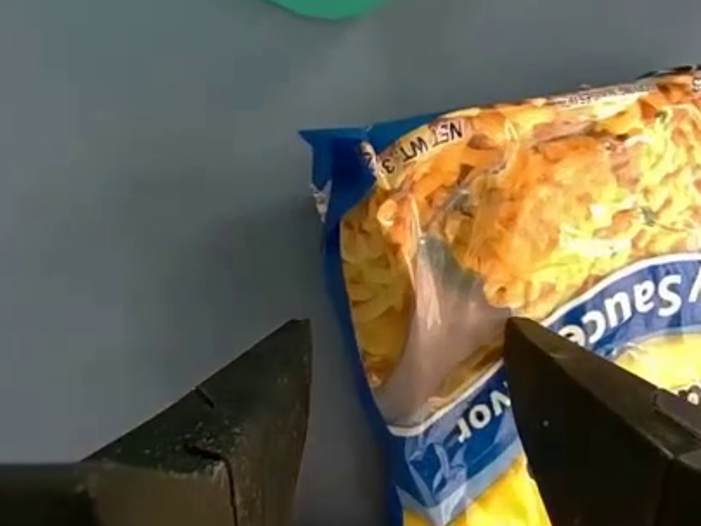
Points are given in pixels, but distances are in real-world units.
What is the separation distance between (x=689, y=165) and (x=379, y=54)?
0.243ft

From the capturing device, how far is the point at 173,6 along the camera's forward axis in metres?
0.120

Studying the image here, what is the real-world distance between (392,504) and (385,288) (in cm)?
5.5

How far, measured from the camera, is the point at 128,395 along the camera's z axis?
0.394 ft

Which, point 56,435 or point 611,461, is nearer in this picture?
point 611,461

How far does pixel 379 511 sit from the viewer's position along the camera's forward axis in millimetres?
136

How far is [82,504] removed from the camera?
1.37 inches

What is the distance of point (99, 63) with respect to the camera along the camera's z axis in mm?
116

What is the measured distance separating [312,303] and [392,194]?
1.61 inches

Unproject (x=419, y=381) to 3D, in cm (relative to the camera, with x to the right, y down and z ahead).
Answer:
(1.3, 2.2, 10.4)

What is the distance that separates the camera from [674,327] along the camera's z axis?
0.396 feet

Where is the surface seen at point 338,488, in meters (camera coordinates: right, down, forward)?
(-0.003, 0.053, 0.133)

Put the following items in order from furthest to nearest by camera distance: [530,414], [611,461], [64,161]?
[64,161], [530,414], [611,461]

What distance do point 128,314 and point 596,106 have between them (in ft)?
0.344

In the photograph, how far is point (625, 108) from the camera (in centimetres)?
11.3

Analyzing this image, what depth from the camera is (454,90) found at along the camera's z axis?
138 millimetres

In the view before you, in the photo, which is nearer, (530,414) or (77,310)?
(530,414)

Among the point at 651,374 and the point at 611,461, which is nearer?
the point at 611,461

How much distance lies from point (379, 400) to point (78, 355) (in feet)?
0.204

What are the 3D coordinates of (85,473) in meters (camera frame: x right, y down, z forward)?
(-0.017, 0.013, 0.037)

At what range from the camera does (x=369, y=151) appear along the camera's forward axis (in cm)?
9.8

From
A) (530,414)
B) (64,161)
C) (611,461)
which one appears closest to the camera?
(611,461)
